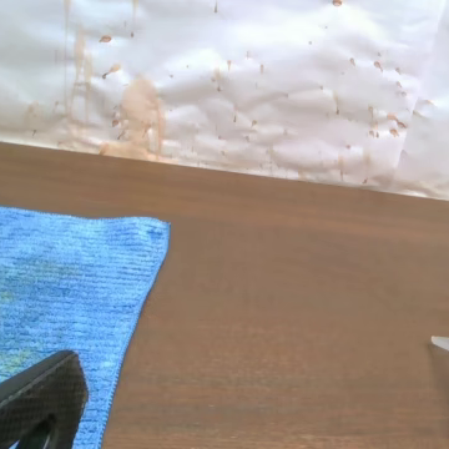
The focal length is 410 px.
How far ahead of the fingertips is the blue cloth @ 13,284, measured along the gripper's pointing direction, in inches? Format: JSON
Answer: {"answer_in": 7.7}
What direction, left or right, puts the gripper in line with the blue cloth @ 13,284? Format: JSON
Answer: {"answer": "left"}
